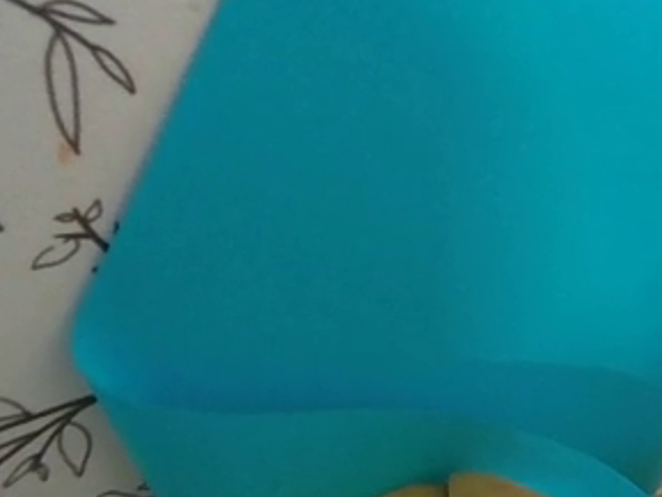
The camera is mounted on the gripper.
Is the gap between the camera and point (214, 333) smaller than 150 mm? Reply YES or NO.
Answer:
YES
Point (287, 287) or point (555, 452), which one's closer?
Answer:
point (287, 287)
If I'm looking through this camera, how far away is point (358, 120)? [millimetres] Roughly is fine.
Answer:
69 mm
